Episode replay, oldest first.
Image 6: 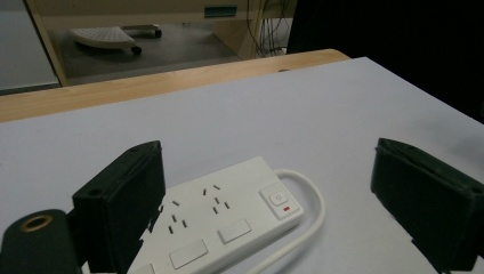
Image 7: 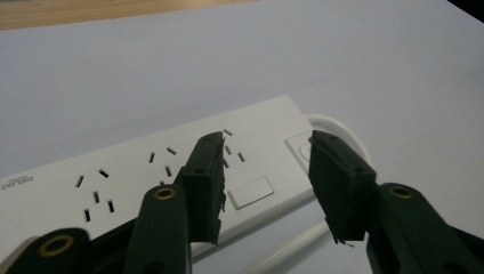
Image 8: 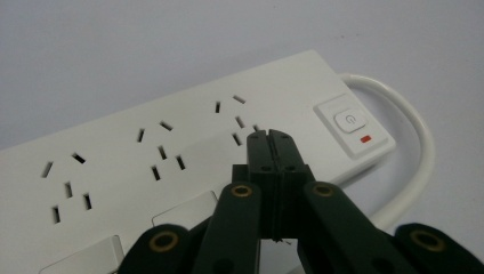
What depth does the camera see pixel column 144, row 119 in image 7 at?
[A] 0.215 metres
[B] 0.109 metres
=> [A] 0.215 metres
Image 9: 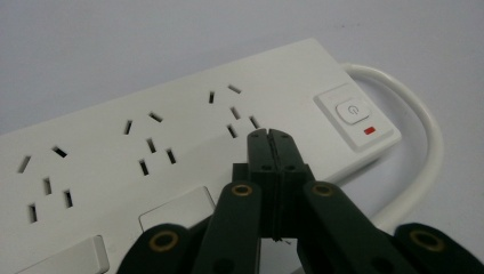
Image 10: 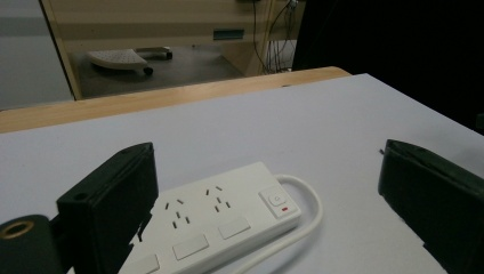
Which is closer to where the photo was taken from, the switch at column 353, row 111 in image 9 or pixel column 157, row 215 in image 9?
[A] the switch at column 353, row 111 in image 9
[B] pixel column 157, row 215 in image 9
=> [B] pixel column 157, row 215 in image 9
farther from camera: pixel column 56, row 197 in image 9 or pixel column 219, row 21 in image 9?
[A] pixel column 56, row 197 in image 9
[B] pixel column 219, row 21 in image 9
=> [B] pixel column 219, row 21 in image 9
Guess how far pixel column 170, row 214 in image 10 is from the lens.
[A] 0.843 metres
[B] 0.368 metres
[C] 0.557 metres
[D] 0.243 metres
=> [D] 0.243 metres
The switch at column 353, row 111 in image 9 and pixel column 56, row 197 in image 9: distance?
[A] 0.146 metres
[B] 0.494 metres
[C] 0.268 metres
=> [A] 0.146 metres
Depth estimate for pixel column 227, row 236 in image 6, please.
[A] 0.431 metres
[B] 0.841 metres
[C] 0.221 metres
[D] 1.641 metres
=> [C] 0.221 metres
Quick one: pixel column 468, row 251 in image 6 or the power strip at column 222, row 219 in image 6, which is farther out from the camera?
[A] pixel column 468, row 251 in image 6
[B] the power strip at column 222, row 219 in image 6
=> [B] the power strip at column 222, row 219 in image 6
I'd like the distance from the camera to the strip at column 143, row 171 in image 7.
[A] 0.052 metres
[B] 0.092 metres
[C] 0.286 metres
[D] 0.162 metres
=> [D] 0.162 metres
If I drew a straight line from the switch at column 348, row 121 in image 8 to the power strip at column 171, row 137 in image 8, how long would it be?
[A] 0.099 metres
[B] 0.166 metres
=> [A] 0.099 metres
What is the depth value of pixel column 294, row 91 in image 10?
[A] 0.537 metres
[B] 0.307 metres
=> [A] 0.537 metres
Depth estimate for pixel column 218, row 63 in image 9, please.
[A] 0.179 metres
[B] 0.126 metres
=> [A] 0.179 metres
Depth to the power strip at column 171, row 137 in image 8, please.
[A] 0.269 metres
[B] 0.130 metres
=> [B] 0.130 metres
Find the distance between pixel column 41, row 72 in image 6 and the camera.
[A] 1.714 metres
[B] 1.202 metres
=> [B] 1.202 metres
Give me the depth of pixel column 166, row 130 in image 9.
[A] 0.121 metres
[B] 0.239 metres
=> [A] 0.121 metres
